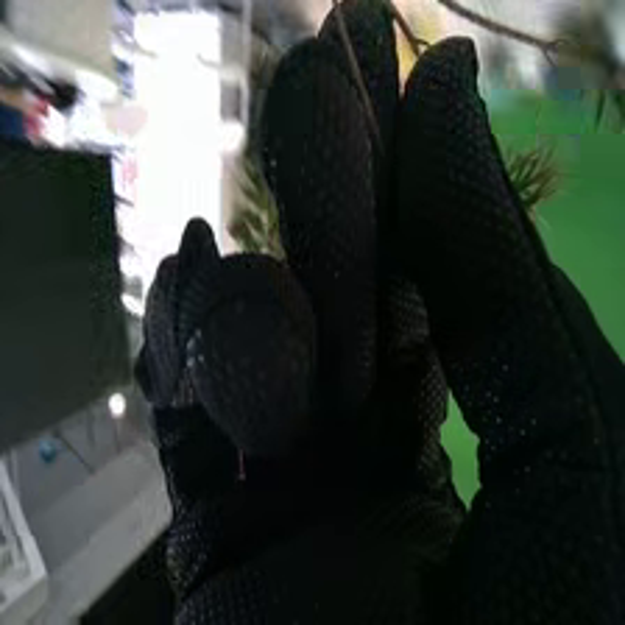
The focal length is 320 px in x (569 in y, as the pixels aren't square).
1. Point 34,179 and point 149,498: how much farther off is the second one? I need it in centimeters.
218 centimeters
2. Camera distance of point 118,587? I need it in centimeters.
235 centimeters
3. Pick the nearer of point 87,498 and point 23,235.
point 23,235
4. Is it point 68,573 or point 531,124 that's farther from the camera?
point 68,573
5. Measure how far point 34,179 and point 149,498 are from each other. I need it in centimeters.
263 centimeters
